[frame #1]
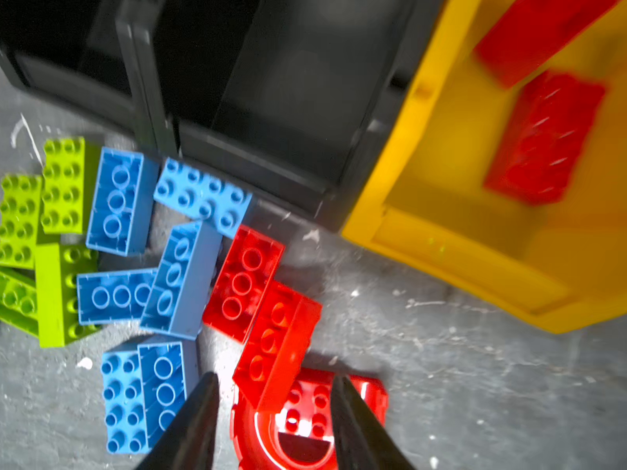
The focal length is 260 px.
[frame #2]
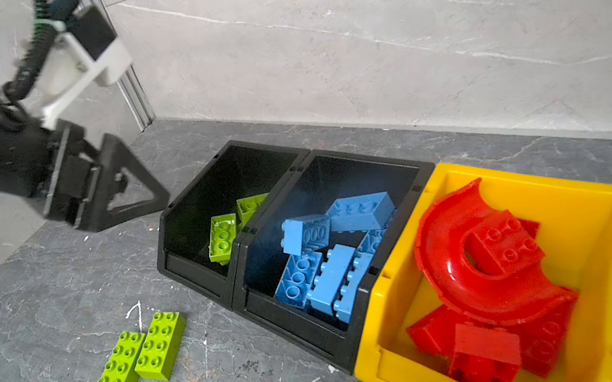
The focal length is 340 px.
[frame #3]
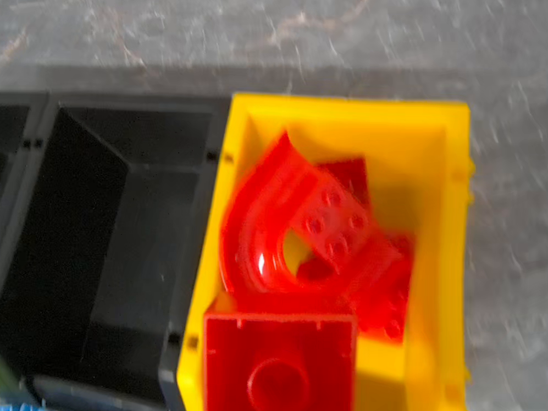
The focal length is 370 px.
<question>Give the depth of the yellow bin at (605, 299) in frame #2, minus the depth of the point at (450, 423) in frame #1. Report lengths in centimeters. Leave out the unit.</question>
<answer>5.5</answer>
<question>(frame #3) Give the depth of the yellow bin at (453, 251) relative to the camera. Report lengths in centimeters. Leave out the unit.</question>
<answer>15.8</answer>
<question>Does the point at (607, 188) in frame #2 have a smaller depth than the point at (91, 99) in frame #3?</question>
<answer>No.</answer>
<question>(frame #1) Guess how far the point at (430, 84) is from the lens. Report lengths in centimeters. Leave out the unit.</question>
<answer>10.4</answer>
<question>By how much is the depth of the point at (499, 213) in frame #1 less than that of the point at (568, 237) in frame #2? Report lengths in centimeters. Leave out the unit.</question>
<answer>13.8</answer>
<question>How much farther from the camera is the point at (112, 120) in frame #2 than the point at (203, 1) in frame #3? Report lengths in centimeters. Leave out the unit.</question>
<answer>40.6</answer>
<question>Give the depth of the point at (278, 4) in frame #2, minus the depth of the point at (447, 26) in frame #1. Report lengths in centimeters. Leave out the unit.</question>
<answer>43.0</answer>
